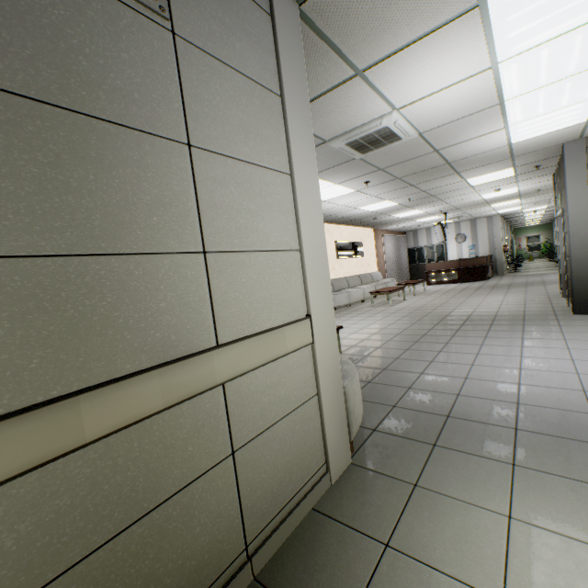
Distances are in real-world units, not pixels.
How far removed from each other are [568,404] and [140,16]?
4.02m

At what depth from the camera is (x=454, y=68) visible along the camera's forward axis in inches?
115

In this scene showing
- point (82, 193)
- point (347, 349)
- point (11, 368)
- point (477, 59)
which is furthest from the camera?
point (347, 349)

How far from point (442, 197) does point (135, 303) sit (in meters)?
10.3

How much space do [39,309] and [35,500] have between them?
0.56m

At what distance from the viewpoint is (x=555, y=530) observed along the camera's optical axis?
151 centimetres

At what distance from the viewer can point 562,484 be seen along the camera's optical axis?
1.79 meters

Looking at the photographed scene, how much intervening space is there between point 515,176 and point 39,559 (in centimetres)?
1038

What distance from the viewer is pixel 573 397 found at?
9.05 ft

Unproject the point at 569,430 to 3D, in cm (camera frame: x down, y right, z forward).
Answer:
(106, 214, 229)

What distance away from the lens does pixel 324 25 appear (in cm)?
221

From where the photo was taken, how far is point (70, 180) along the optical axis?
38.5 inches

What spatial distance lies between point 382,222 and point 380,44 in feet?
37.5

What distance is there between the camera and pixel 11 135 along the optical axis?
0.87 metres

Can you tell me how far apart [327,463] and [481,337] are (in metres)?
4.25

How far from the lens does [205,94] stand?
1.42 m

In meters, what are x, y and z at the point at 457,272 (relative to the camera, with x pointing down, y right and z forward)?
(-1.07, 8.08, 14.56)

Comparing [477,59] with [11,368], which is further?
[477,59]

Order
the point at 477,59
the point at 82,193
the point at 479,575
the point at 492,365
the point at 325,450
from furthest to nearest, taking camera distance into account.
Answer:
the point at 492,365, the point at 477,59, the point at 325,450, the point at 479,575, the point at 82,193

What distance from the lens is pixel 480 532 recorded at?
155 centimetres

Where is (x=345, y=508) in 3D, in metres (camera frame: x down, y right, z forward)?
(1.32, 0.32, 1.81)

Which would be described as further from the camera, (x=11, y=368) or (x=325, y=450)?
(x=325, y=450)

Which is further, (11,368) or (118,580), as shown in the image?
(118,580)
